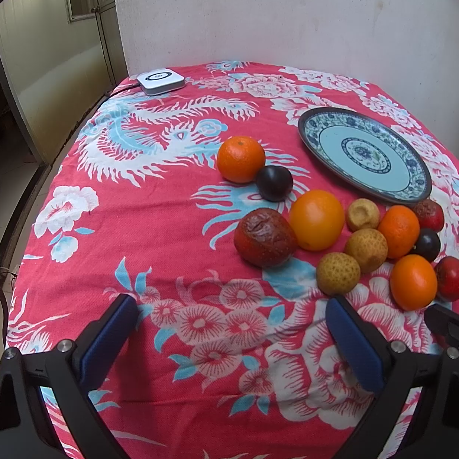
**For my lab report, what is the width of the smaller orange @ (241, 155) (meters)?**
0.033 meters.

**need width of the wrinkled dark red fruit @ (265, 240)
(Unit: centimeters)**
3.0 centimeters.

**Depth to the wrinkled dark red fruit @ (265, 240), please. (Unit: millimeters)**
108 millimeters.

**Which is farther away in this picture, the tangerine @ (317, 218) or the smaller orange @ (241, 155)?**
The smaller orange.

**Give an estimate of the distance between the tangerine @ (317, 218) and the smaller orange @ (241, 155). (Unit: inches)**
2.5 inches.

